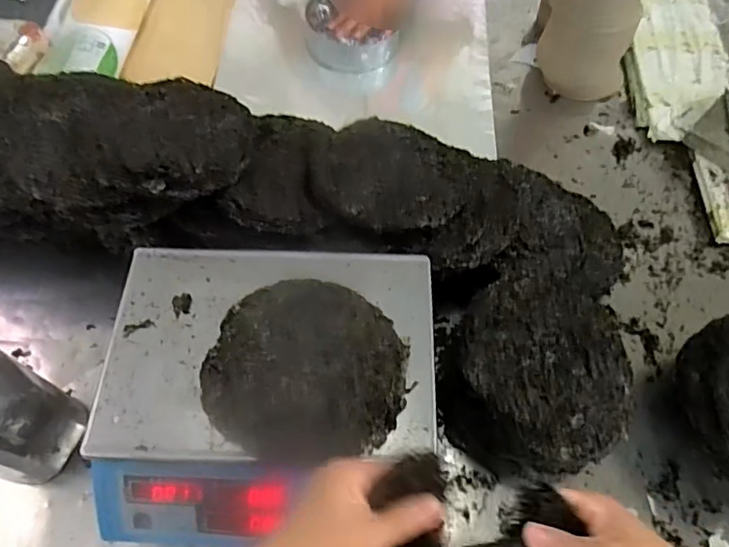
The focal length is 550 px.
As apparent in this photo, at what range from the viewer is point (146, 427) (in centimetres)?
52.6

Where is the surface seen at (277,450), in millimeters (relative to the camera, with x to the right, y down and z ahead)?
(-82, 167, 516)

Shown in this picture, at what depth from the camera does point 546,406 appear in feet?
1.931

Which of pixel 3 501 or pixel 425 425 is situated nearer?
pixel 425 425

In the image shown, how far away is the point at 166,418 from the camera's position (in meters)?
0.531

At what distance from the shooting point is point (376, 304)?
598 mm

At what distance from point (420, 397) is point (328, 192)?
0.865ft

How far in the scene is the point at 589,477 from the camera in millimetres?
705

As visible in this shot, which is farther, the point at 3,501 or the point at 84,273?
the point at 84,273

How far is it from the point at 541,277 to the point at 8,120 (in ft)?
2.181

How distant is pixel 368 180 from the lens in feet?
2.245

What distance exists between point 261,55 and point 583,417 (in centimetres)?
88.8

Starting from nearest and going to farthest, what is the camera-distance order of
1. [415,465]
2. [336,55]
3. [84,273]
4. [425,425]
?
1. [415,465]
2. [425,425]
3. [84,273]
4. [336,55]

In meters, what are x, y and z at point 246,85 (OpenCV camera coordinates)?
(-0.220, -0.352, 1.019)

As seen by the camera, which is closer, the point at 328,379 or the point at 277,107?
the point at 328,379

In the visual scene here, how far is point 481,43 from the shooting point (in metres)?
1.094

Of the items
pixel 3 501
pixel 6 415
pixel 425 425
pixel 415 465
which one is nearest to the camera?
pixel 415 465

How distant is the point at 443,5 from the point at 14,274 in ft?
3.372

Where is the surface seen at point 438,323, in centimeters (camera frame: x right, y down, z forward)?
(10.8, 7.2, 79.4)

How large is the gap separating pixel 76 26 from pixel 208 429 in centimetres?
90.0

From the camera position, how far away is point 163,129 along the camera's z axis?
63.9cm

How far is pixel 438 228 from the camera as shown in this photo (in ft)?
2.185

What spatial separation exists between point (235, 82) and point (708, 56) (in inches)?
36.37
